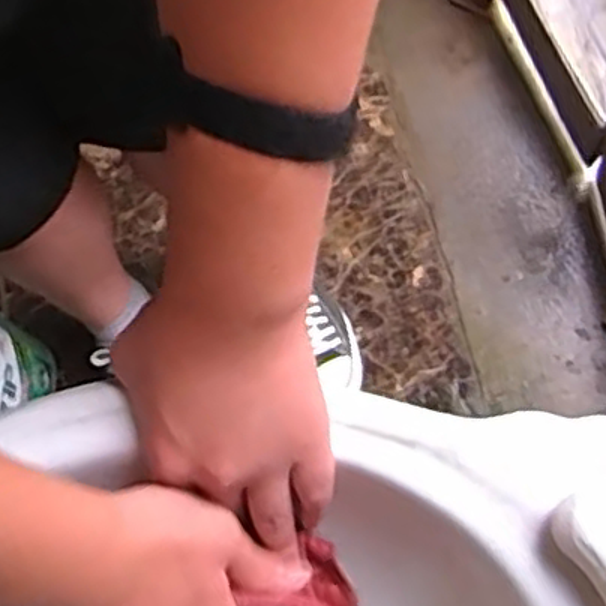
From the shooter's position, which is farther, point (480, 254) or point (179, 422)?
point (480, 254)

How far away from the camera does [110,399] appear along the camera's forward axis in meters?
0.48

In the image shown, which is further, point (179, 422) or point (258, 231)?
point (179, 422)

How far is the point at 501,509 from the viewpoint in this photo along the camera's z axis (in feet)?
1.47

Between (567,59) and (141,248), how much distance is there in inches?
24.40

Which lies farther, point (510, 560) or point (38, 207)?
point (38, 207)

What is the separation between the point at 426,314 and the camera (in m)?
1.20

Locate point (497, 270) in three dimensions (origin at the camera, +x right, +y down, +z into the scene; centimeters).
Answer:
(25.9, -4.3, 120.9)

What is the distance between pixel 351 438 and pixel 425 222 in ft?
2.66

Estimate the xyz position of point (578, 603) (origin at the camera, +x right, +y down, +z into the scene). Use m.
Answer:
(0.133, 0.145, 0.429)

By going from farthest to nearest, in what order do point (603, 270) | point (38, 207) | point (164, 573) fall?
point (603, 270) → point (38, 207) → point (164, 573)

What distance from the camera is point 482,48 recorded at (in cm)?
130.6

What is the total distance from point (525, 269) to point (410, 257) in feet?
0.51

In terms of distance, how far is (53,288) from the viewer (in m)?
0.95

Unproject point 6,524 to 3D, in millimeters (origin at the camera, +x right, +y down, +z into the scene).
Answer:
(-119, 89, 371)

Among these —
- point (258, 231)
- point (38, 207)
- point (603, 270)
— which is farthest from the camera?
point (603, 270)

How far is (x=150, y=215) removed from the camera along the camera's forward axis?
4.162 feet

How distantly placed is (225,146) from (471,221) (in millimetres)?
918

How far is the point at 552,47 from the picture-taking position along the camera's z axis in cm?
119.5

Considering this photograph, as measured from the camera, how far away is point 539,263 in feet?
3.95

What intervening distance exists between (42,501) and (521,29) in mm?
1073

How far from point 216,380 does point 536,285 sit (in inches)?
33.81

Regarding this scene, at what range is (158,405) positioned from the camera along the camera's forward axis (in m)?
0.44
